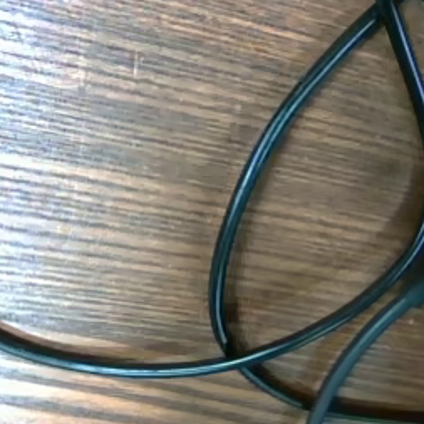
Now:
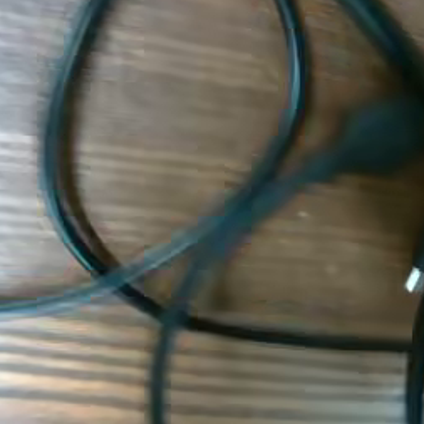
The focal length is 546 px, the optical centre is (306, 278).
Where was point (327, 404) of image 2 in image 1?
out of view
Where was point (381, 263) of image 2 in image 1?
out of view
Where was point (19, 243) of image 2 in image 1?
[129, 280]
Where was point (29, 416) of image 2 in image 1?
out of view
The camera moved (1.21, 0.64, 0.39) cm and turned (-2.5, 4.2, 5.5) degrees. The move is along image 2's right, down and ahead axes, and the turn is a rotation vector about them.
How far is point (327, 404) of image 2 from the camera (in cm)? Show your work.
In image 1: out of view, so can't triangulate
Depth by eye: about 14.7 cm
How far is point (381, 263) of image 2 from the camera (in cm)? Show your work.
In image 1: out of view, so can't triangulate
Depth by eye: about 13.2 cm
